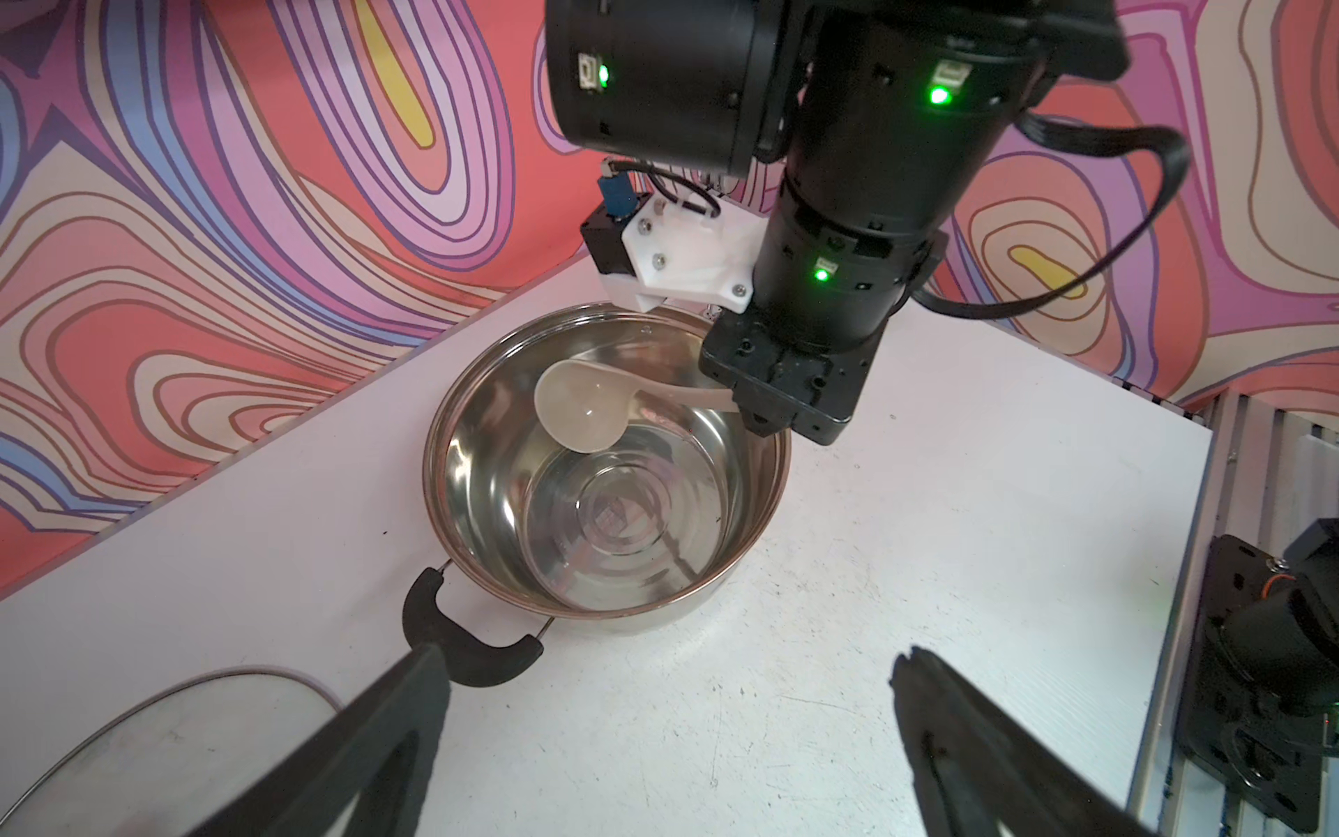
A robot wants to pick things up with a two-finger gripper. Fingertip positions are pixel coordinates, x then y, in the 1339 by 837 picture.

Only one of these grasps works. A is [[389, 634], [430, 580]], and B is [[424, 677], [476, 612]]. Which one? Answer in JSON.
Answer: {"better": "B", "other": "slips"}

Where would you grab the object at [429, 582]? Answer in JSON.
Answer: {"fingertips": [[449, 683], [491, 624]]}

